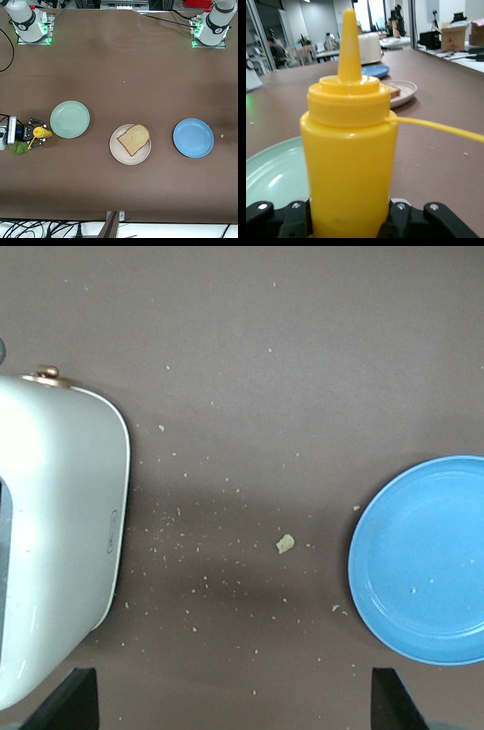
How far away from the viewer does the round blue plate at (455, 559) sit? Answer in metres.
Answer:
0.433m
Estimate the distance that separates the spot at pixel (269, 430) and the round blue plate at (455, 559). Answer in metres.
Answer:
0.216m
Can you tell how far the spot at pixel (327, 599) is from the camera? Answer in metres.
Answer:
0.450m
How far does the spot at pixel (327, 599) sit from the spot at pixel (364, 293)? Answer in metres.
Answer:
0.286m
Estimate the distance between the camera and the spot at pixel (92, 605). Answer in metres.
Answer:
0.389m
